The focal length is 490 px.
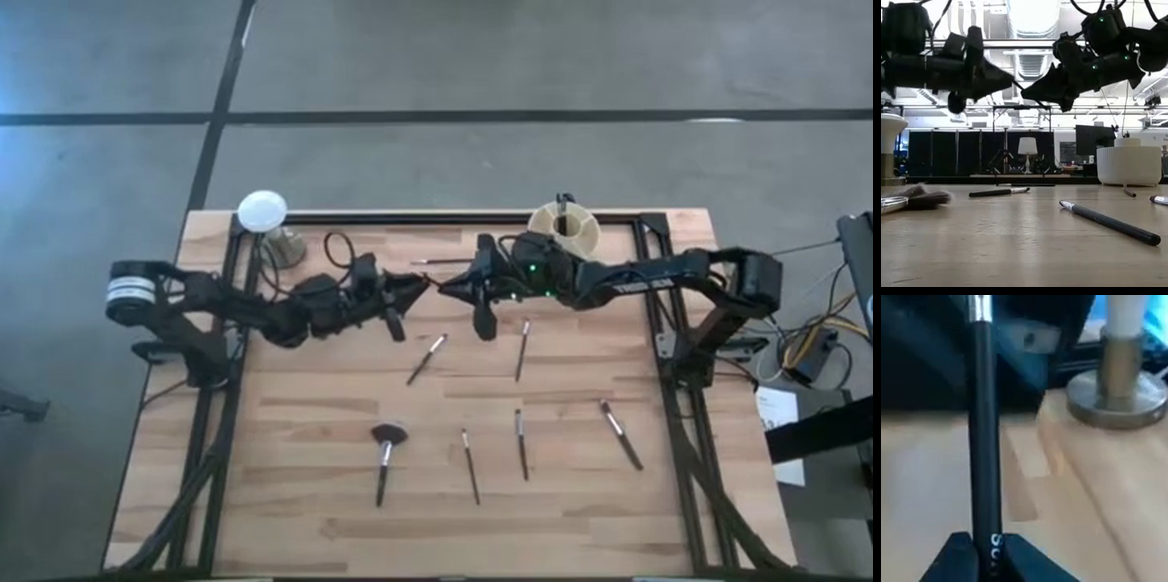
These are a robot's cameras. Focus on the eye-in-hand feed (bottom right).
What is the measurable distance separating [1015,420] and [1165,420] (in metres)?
0.144

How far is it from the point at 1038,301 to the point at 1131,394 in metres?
0.307

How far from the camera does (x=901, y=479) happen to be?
1.377 feet

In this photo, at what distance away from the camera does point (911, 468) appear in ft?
1.420

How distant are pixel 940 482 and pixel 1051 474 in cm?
9.6

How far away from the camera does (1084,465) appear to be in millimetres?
437

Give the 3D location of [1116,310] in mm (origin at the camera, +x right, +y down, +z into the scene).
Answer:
(79, -112, 460)

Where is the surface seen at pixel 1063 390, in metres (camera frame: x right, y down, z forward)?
(0.040, -0.052, 0.556)

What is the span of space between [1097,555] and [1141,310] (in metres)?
0.232

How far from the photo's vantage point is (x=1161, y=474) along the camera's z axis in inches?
16.78

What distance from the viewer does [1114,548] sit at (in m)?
0.353

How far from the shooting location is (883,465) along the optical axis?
0.437 metres

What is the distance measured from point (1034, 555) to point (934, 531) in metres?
0.286

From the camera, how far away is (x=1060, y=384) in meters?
0.559

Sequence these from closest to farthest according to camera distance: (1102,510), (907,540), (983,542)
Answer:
(983,542)
(907,540)
(1102,510)

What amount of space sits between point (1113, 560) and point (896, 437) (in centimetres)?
24.6

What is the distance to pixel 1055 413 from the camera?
51.4cm

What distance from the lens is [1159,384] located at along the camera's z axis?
521 mm

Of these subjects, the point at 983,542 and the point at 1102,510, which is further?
the point at 1102,510

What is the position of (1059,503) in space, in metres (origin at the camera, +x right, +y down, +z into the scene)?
(0.026, 0.051, 0.394)

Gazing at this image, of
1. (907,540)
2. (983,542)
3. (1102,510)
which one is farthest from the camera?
(1102,510)

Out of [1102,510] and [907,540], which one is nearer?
[907,540]
